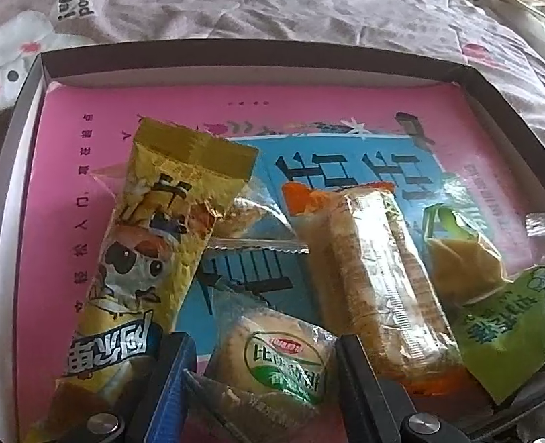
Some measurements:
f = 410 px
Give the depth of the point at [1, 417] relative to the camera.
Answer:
approx. 10.0 cm
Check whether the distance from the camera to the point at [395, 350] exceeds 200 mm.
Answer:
nope
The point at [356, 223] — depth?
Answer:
approx. 15.7 cm
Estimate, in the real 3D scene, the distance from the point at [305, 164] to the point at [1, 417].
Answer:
approx. 17.7 cm
